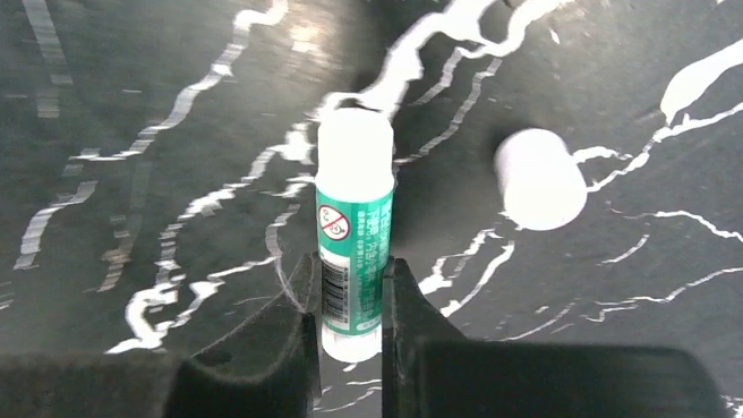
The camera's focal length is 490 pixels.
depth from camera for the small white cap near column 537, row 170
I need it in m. 0.124 meters
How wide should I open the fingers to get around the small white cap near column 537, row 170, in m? 0.020 meters
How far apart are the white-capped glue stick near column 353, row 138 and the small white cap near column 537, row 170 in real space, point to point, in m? 0.048 meters
